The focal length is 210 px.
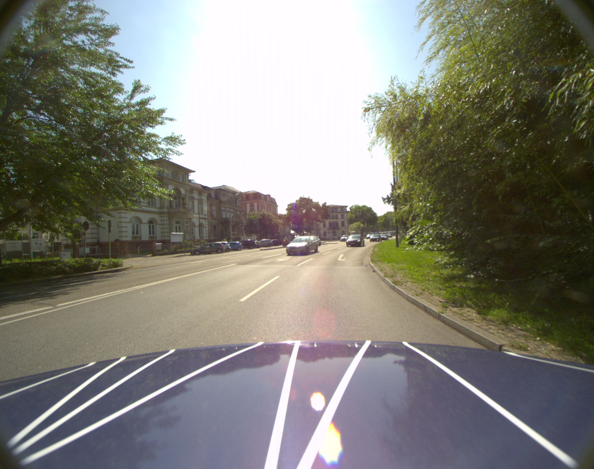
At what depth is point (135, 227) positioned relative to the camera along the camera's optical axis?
29.0 metres

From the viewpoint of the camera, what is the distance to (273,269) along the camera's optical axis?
34.2ft

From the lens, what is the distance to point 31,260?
56.4 feet

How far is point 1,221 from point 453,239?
21.7 meters

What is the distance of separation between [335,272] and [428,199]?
15.6 feet

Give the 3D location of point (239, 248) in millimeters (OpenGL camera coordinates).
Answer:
(-9267, -1835, -32723)

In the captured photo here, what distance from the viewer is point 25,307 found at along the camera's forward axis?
5813 mm

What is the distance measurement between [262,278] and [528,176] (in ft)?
25.8

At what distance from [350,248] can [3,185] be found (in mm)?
24573

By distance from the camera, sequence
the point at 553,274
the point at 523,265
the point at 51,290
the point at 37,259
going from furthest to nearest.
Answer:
the point at 37,259, the point at 51,290, the point at 523,265, the point at 553,274

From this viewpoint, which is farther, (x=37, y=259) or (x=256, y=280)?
(x=37, y=259)

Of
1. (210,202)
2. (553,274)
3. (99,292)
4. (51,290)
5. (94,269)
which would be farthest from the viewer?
(210,202)

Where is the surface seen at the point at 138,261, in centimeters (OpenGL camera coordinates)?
(-1598, -247, -2083)

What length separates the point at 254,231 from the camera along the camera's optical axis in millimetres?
59460

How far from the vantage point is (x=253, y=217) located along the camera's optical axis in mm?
61229

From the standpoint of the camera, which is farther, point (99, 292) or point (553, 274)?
point (99, 292)

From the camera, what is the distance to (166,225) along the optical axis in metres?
32.8

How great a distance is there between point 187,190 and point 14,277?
3043cm

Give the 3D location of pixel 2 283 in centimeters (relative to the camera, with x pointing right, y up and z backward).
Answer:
(-1264, -198, -892)

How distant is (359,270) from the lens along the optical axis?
9357mm

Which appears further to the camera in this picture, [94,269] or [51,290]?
[94,269]

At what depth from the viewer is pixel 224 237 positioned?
44371mm

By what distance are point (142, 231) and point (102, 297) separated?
93.5 ft
